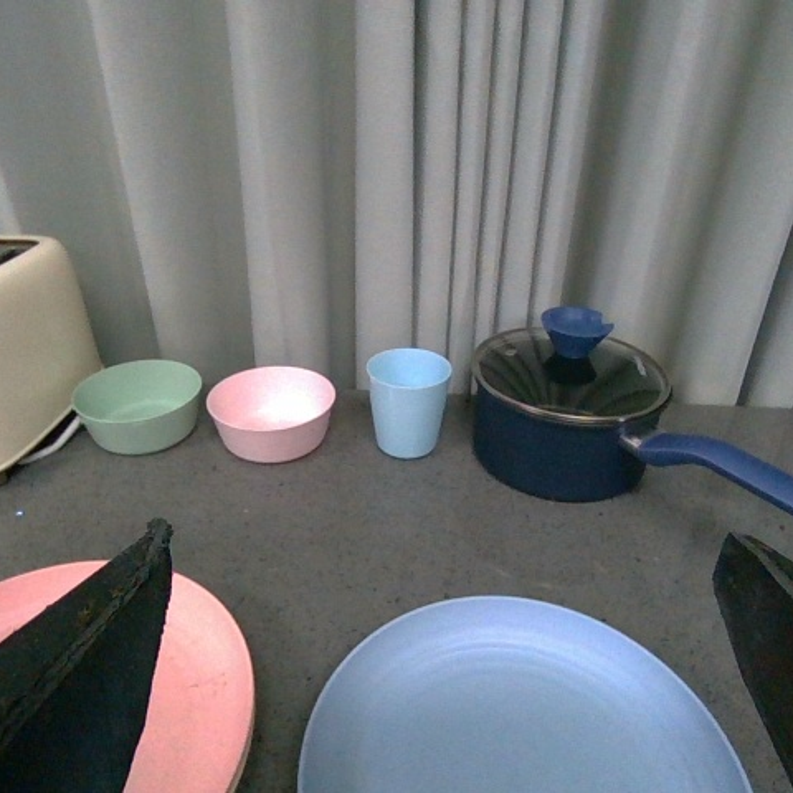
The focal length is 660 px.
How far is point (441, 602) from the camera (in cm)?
41.1
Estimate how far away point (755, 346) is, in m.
0.680
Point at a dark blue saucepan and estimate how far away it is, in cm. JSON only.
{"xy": [572, 400], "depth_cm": 52.3}
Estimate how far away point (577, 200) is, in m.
0.600
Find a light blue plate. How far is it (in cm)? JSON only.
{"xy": [499, 694], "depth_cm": 38.4}
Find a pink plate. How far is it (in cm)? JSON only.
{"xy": [194, 744], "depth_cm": 34.5}
